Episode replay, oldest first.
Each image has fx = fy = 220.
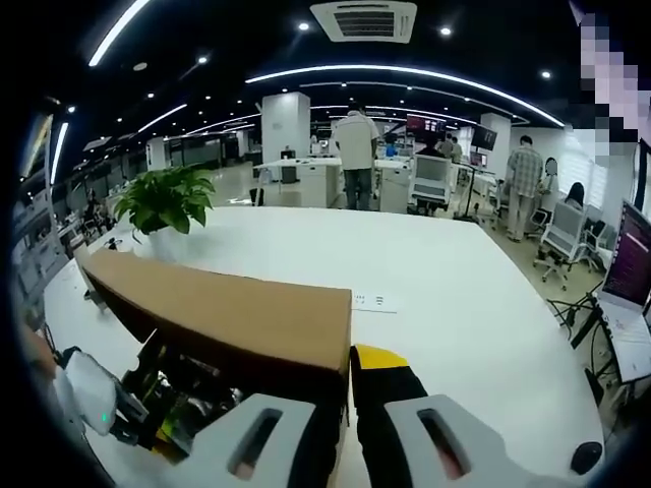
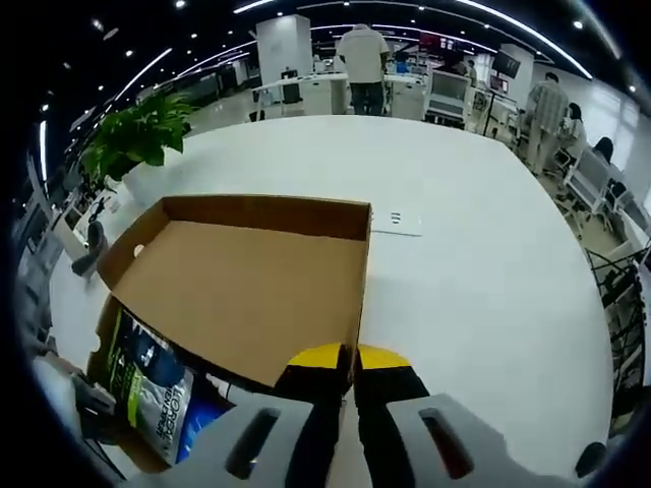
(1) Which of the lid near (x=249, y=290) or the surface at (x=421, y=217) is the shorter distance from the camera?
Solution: The lid near (x=249, y=290) is closest.
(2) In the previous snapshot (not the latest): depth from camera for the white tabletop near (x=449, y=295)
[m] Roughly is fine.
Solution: Looks like 0.5 metres.
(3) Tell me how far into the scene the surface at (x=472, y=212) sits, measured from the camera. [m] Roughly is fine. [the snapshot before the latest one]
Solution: Looks like 3.3 metres.
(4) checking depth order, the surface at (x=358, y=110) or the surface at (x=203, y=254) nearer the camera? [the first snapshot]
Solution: Going with the surface at (x=203, y=254).
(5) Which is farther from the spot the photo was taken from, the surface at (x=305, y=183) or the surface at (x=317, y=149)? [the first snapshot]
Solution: It's the surface at (x=317, y=149).
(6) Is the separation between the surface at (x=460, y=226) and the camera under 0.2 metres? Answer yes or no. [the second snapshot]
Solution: No
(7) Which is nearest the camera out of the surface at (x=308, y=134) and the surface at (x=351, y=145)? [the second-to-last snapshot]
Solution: Looks like the surface at (x=351, y=145).
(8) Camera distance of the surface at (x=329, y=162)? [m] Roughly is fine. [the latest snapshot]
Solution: Estimated at 0.4 metres.
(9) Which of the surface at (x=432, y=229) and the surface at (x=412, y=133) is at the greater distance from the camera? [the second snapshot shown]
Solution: It's the surface at (x=412, y=133).
